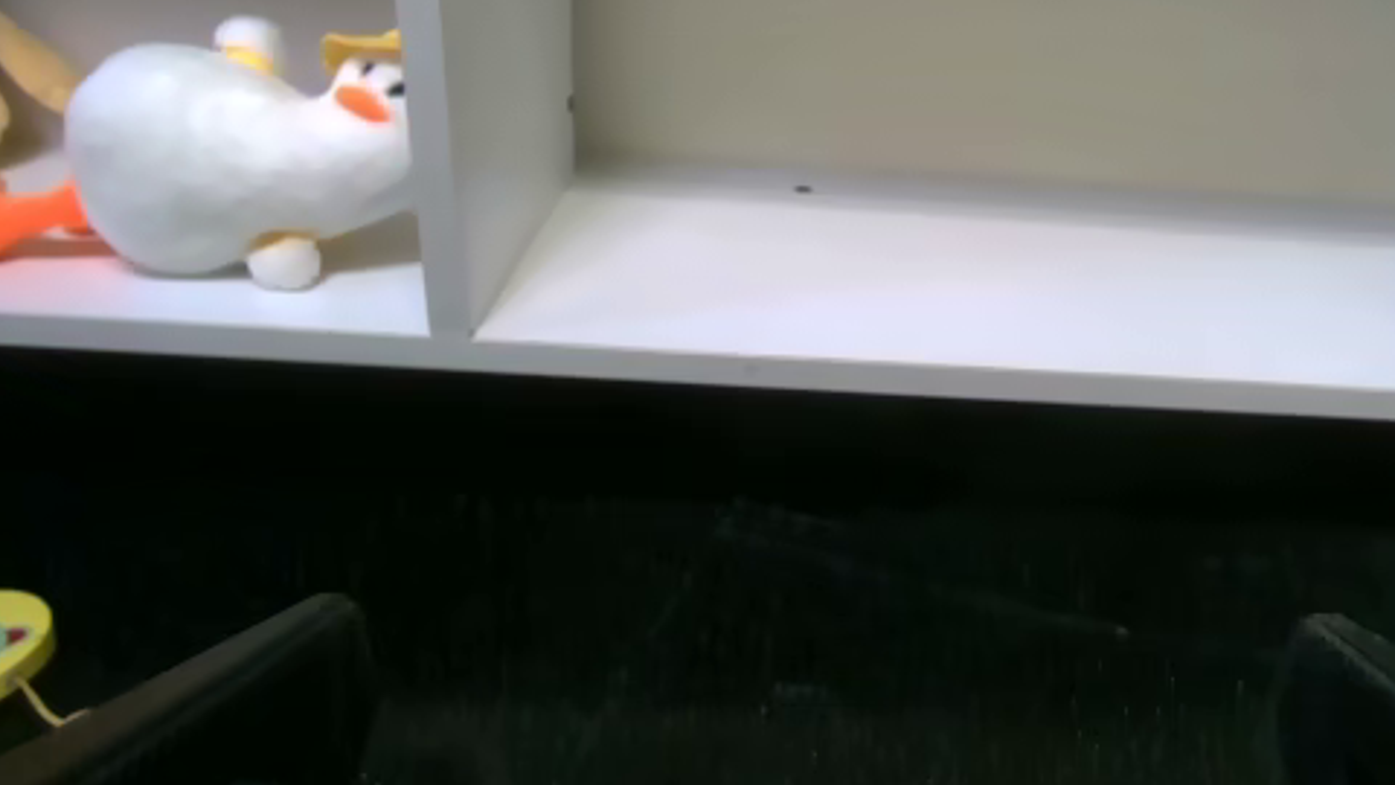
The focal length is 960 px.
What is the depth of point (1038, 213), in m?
0.477
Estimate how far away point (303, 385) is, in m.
0.461
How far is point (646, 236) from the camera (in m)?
0.414
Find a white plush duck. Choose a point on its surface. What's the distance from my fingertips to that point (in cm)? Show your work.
Where the fingertips would meet: pixel (829, 621), depth ≈ 9.9 cm
White plush duck: pixel (233, 170), depth ≈ 31.4 cm
Forward = object depth − fingertip depth = 31.4 − 9.9 = 21.5 cm
Right of the fingertips ≈ -19.7 cm
Down from the fingertips ≈ -8.3 cm
Straight-line distance = √(forward² + right² + down²) = √(21.5² + (-19.7)² + (-8.3)²) = 30.3 cm
